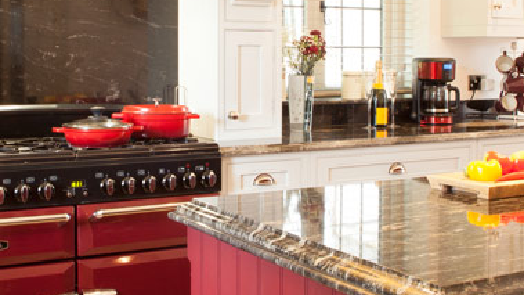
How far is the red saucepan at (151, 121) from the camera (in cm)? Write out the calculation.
Edges: (112, 116), (200, 116)
Actual span: about 36.3 cm
Span in the image = 200 - 112 = 88 px
Focal length: about 790 px
Depth = focal length * actual span / span in the image = 790 * 36.3 / 88 = 325.9 cm
